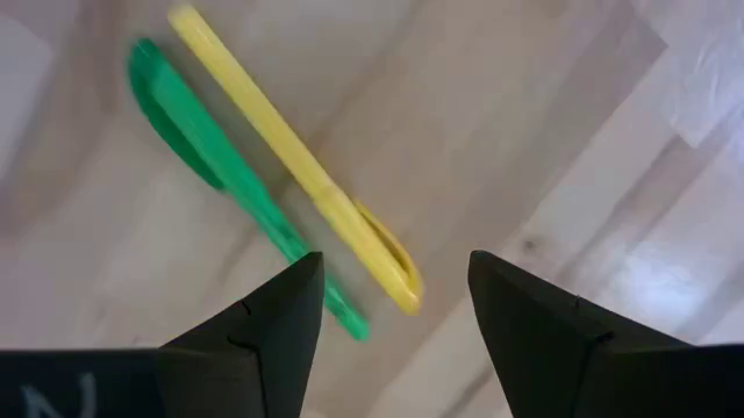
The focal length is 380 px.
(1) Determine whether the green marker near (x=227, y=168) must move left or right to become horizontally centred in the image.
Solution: Right
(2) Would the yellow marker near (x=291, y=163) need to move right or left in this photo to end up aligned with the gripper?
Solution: Right
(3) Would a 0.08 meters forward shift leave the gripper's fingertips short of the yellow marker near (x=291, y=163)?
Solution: No
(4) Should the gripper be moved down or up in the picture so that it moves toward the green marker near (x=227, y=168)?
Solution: Up
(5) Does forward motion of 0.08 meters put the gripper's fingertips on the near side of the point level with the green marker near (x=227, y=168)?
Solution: No
